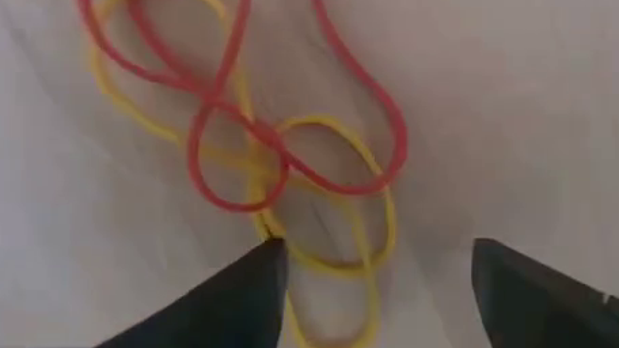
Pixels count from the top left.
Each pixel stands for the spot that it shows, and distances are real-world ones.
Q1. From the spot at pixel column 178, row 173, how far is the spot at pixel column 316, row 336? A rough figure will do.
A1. Estimated: 6 cm.

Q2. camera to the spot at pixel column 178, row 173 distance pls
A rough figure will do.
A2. Roughly 10 cm.

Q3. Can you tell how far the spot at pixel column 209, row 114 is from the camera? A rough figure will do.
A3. 10 cm, roughly.

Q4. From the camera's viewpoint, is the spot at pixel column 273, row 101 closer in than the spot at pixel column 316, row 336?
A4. Yes

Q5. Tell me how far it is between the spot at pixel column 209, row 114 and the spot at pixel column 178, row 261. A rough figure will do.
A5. Straight line: 4 cm.

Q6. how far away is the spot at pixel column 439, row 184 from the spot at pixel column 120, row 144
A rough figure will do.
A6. Somewhere around 7 cm.

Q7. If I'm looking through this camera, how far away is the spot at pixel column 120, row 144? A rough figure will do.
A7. Roughly 10 cm.

